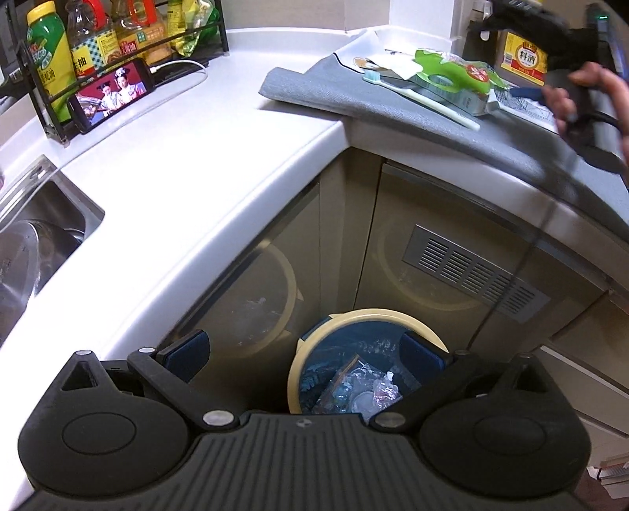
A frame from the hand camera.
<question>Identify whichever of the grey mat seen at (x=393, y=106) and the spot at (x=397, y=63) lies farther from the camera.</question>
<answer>The spot at (x=397, y=63).</answer>
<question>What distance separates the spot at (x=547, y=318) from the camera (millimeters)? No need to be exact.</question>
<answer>321 millimeters.</answer>
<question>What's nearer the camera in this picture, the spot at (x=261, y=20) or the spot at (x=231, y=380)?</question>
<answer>The spot at (x=231, y=380).</answer>
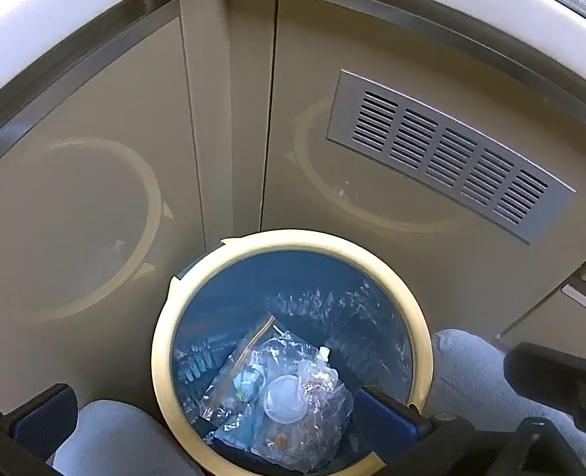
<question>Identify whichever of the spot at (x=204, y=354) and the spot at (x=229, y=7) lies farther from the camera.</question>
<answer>The spot at (x=204, y=354).</answer>
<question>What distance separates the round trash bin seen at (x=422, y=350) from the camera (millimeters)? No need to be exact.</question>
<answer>421 millimeters.</answer>
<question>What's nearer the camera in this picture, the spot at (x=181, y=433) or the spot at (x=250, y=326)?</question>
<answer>The spot at (x=181, y=433).</answer>
